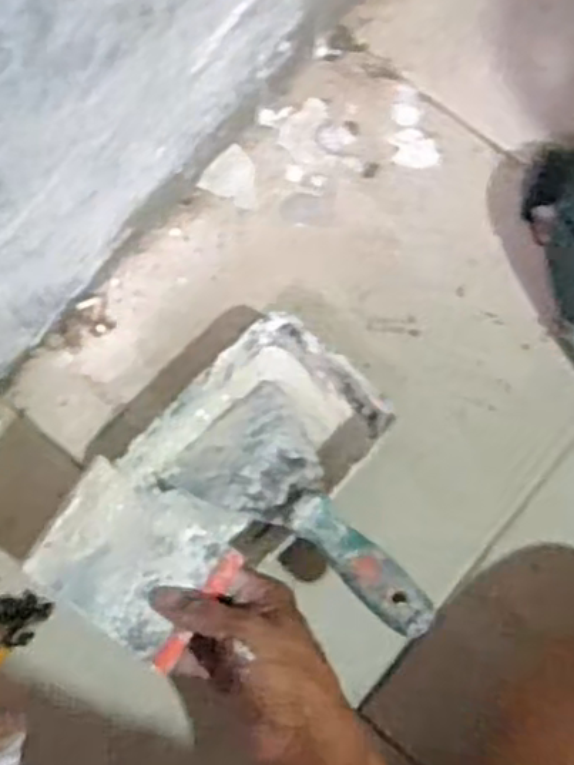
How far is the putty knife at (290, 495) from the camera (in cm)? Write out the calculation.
Opposite edges: (176, 456), (434, 616)
Real size across the line of sight ~ 19.2 cm
Size in the image = sqrt((434 - 176)**2 + (616 - 456)**2) = 304 px
Focal length ~ 920 px
Depth = focal length * real size / size in the image = 920 * 19.2 / 304 = 58.1 cm
